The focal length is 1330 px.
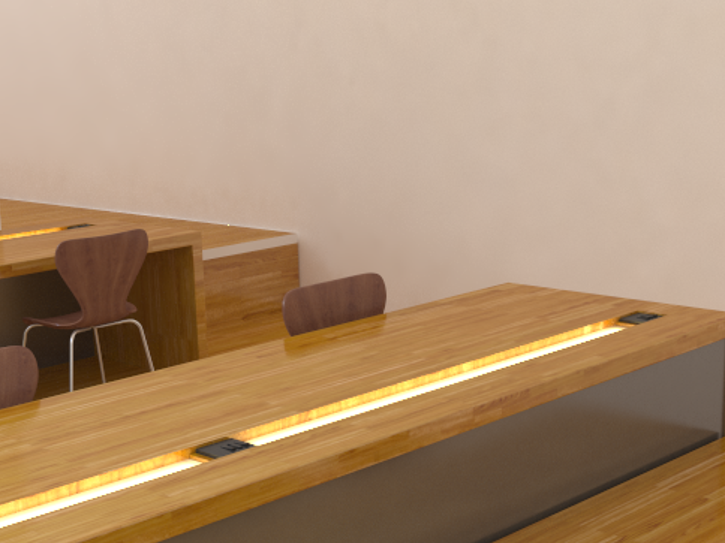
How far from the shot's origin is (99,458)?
2410 mm

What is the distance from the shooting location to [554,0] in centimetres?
543

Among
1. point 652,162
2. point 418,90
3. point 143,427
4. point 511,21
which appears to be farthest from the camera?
point 418,90

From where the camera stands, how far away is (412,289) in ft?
20.3

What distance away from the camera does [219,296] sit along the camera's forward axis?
6.32 m

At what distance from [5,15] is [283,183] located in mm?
2588

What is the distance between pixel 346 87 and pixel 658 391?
336 centimetres

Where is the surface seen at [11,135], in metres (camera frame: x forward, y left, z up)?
(8.35, 2.20, 0.85)

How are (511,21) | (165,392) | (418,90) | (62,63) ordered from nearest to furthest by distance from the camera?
(165,392)
(511,21)
(418,90)
(62,63)

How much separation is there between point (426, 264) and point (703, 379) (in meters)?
2.79

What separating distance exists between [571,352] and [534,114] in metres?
2.60

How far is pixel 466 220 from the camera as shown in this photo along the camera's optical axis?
5.90m

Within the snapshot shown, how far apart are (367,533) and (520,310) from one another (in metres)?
1.22

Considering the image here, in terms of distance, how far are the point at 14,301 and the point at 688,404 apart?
3100mm

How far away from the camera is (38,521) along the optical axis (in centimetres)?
210

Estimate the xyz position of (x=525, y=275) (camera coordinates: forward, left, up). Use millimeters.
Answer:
(5720, -692, -22)

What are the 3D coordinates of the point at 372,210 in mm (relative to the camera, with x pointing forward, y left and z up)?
(6286, -44, 285)

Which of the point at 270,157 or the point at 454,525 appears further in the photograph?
the point at 270,157

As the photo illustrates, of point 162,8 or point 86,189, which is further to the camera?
point 86,189

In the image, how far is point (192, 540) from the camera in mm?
2192

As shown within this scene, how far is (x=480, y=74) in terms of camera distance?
574 centimetres

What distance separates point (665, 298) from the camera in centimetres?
526

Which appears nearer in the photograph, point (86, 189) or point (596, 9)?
point (596, 9)
